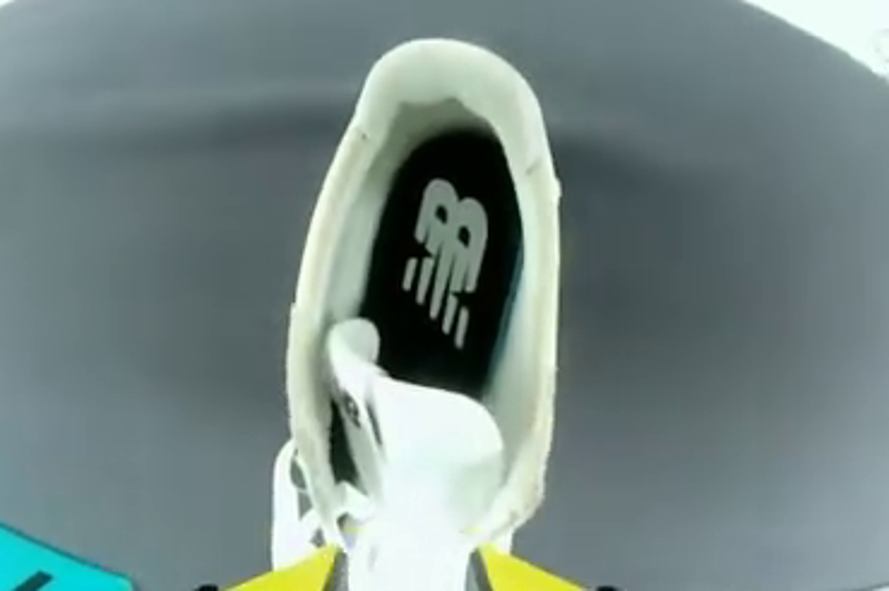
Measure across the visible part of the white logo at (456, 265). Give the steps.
True size: about 2.3 cm
Endpoints: (420, 257), (478, 270)
Size in the image = sqrt((478 - 420)^2 + (270 - 257)^2) = 59 px
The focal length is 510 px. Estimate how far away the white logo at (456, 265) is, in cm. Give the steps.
Distance = focal length * true size / size in the image = 510 * 2.3 / 59 = 19.9 cm
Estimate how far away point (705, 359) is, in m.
0.222
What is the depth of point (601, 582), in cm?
23.8
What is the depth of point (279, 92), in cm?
22.1
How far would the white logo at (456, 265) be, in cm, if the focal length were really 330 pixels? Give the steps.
Distance = focal length * true size / size in the image = 330 * 2.3 / 59 = 12.9 cm
